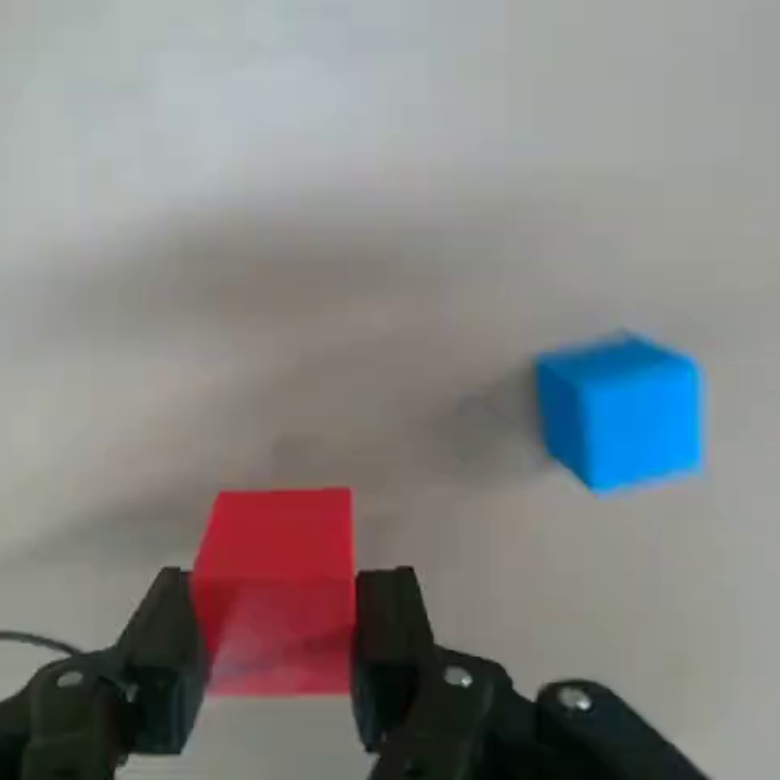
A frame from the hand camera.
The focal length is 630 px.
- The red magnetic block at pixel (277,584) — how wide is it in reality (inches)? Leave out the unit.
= 1.2
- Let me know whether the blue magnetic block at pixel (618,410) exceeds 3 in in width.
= No
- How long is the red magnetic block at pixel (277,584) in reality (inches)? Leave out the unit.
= 1.7
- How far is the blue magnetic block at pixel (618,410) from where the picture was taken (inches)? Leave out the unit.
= 7.1
